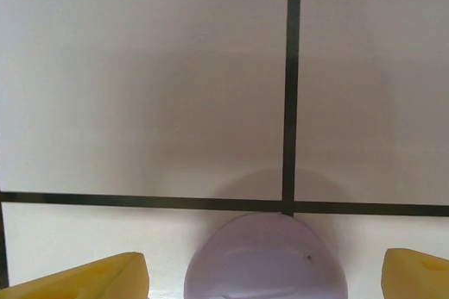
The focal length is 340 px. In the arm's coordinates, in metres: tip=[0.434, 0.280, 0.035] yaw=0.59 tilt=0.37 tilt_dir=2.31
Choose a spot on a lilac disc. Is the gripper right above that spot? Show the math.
Lilac disc: pixel (267, 283)
Spot straight below the gripper: (264, 266)
Error right in the picture ≈ 0.001 m
Error up in the picture ≈ -0.006 m
Picture right, in the arm's axes = (cos(yaw), sin(yaw)) = (cos(0.59), sin(0.59)) = (0.831, 0.556)
Picture up, in the arm's axes = (-sin(yaw), cos(yaw)) = (-0.556, 0.831)
Move = error right · picture right + error up · picture up = 0.001 · (0.831, 0.556) + (-0.006) · (-0.556, 0.831) = (0.004, -0.004) m
Target = tip + move = (0.434, 0.280) + (0.004, -0.004) = (0.438, 0.276) m
Distance to move = √(0.004² + (-0.004)²) = 0.006 m
Lined up (within 0.02 m)? 0.006 < 0.02, so yes
